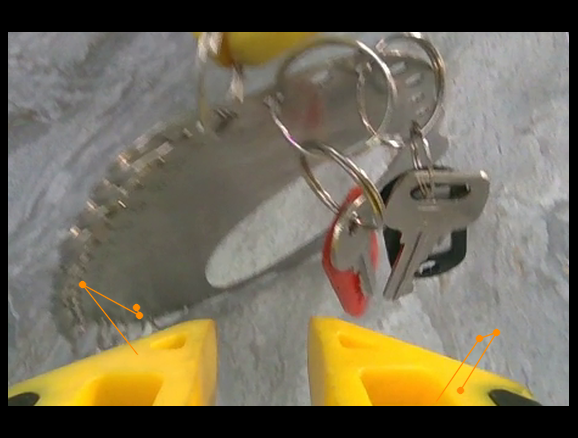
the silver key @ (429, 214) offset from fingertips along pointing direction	4 cm
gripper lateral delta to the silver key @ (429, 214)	4 cm right
